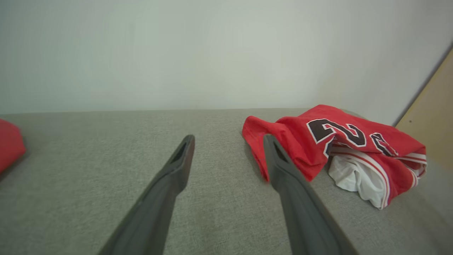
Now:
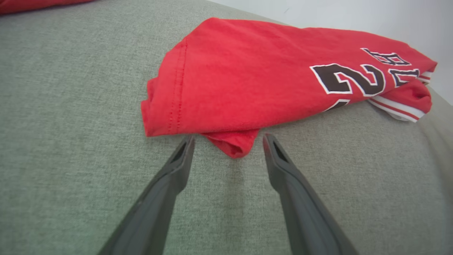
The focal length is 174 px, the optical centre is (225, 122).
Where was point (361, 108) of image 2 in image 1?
hidden
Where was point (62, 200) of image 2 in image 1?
out of view
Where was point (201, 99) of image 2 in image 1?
out of view
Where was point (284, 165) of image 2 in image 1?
on the gripper
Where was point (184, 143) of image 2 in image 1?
on the gripper
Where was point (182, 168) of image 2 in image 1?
on the gripper
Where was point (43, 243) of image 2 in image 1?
out of view
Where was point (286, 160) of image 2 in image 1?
on the gripper
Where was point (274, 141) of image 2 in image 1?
on the gripper
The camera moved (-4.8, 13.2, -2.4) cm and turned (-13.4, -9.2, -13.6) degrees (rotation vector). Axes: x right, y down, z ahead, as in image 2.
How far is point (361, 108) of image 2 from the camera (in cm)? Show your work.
In image 1: hidden, so can't triangulate
Depth: about 20.8 cm
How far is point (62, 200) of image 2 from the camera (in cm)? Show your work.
In image 1: out of view, so can't triangulate
Depth: about 9.1 cm
